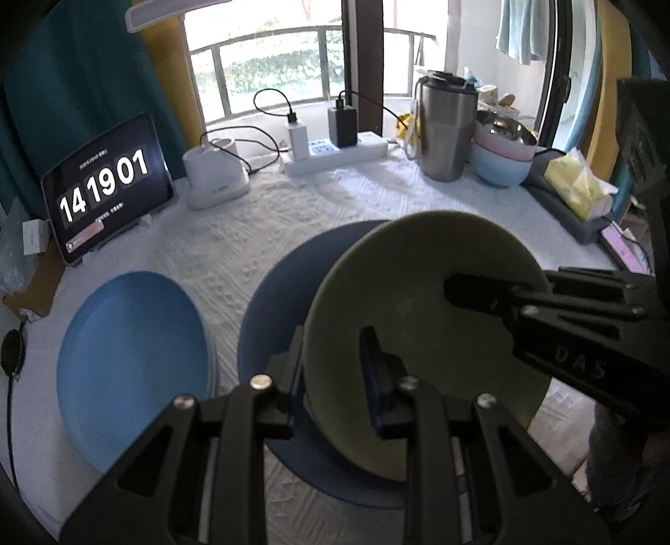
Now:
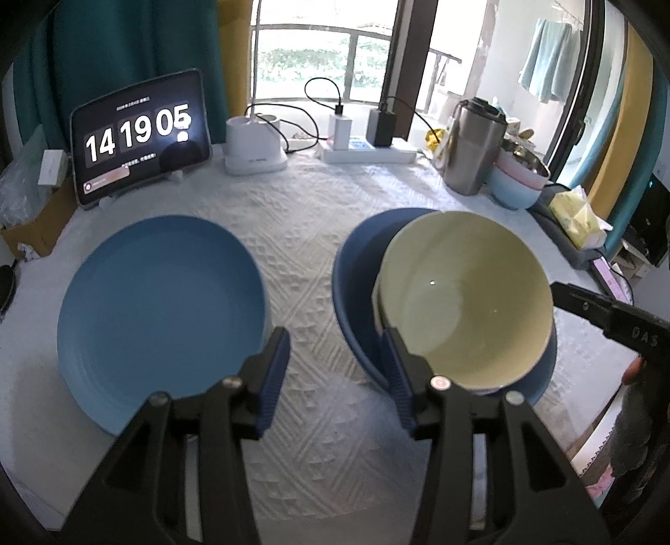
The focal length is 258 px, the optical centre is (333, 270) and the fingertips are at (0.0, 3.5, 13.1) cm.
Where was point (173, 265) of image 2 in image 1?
[140, 319]
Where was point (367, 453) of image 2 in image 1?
[326, 495]
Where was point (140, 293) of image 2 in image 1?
[118, 348]
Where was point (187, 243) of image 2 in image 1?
[148, 297]
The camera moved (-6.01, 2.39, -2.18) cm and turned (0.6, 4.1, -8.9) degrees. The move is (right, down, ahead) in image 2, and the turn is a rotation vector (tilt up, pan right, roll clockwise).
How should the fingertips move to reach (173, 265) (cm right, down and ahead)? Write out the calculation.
Match in image 1: (140, 319)
Lens distortion: too large to triangulate
Depth by eye: about 20.5 cm
Right of the camera: about -14.8 cm
Down from the camera: about -0.5 cm
From the fingertips = (right, down, depth) - fingertips = (-14.8, -0.5, 20.5) - (0.0, 3.5, 13.1) = (-14.8, -4.0, 7.4) cm
If I closed now, would that point be between the fingertips? no
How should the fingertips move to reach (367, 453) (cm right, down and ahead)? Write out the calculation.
Match in image 1: (326, 495)
Lens distortion: too large to triangulate
Depth by eye: about 14.4 cm
Right of the camera: about 2.4 cm
Down from the camera: about 12.6 cm
From the fingertips = (right, down, depth) - fingertips = (2.4, 12.6, 14.4) - (0.0, 3.5, 13.1) = (2.4, 9.1, 1.3) cm
If I closed now, would that point be between the fingertips? no
